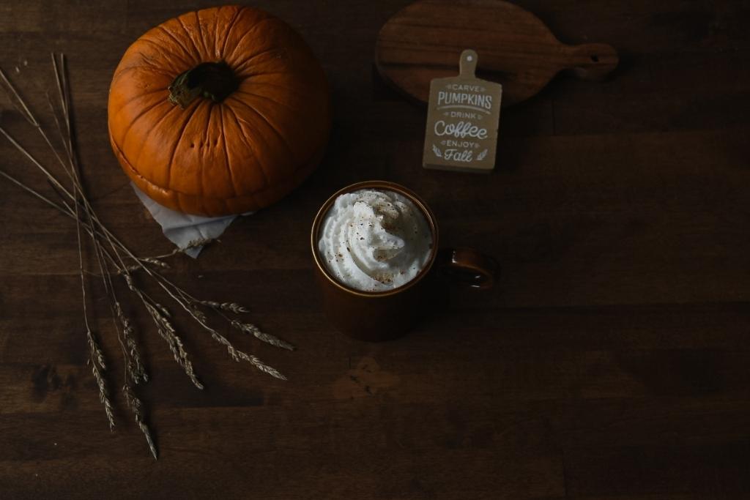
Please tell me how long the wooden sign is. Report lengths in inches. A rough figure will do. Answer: 4
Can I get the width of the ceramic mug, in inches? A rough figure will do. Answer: 5
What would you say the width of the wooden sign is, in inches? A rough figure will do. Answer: 2
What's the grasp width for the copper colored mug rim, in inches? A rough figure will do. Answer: 3
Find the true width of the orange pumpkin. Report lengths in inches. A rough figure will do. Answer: 6
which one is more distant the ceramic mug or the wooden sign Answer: wooden sign
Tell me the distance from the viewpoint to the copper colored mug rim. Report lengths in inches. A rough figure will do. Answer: 29
